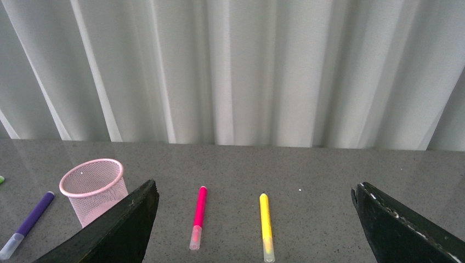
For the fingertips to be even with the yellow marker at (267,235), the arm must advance 19 cm.
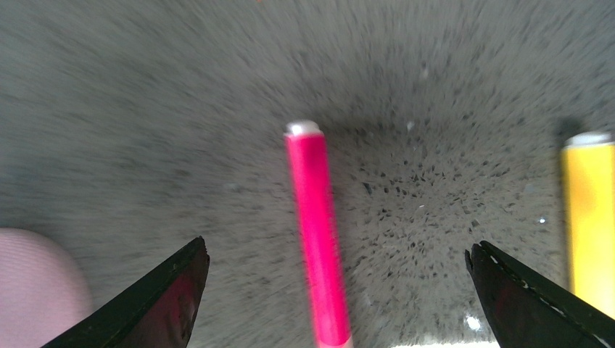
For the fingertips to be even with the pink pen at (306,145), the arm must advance 5 cm.
